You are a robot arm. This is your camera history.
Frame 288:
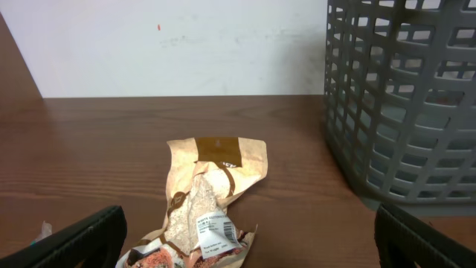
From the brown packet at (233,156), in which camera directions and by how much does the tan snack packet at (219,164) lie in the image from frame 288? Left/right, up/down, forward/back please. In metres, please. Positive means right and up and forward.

(-0.021, -0.010, 0.000)

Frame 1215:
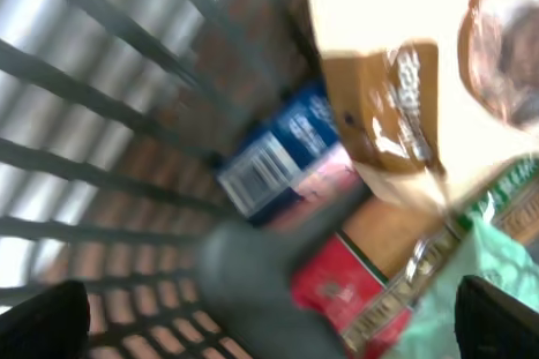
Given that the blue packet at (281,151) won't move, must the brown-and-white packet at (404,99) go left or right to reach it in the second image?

left

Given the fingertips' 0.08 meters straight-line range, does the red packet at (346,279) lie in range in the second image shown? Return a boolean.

false

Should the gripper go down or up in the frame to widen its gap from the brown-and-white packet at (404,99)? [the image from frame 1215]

down

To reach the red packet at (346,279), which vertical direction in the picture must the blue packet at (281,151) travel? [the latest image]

down

